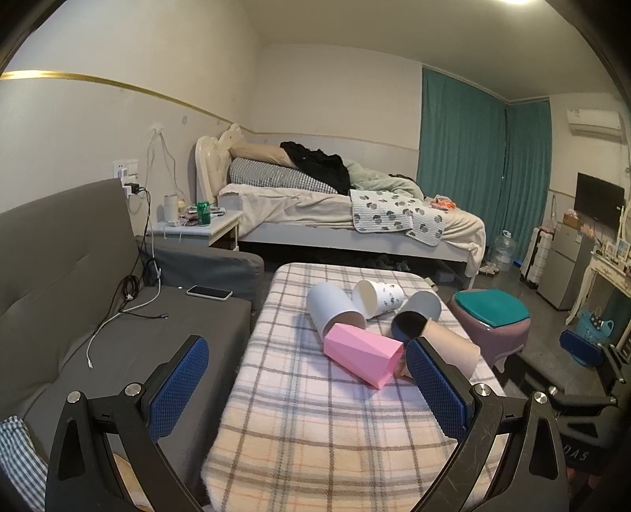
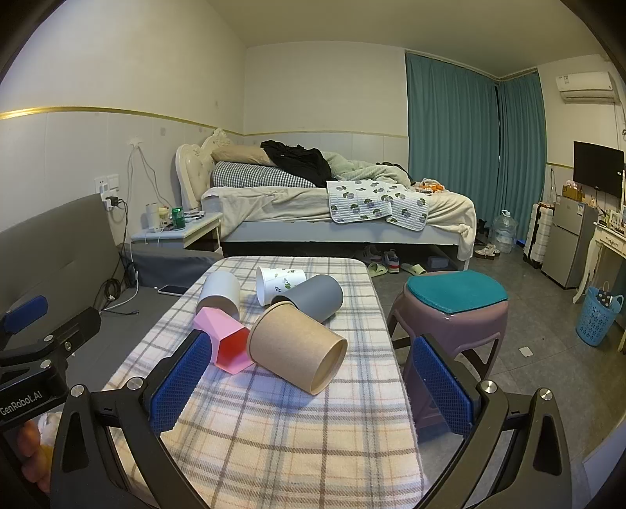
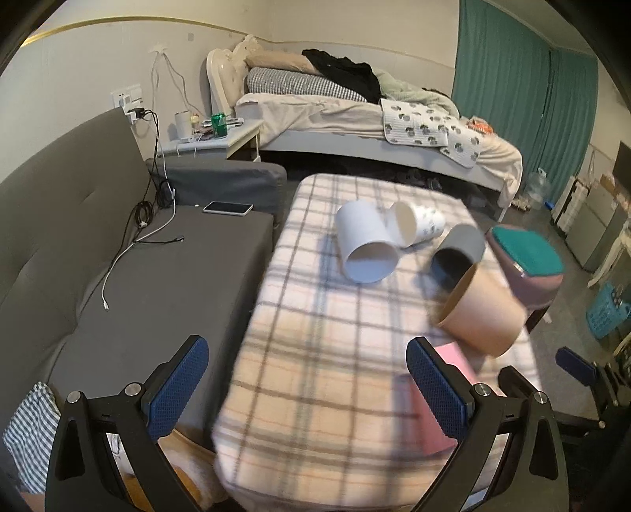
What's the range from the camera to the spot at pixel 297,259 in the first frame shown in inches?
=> 70.7 inches
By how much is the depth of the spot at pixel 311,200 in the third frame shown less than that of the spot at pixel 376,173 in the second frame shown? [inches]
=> 51.7 inches
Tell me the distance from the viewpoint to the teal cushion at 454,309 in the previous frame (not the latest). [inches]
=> 18.6 inches
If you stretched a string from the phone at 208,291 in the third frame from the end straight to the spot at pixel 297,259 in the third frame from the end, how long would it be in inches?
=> 39.8 inches
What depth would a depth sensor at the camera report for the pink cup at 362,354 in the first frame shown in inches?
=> 11.0 inches
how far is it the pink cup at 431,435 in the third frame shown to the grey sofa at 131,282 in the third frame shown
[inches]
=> 28.4 inches
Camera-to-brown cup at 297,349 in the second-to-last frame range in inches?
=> 9.2 inches
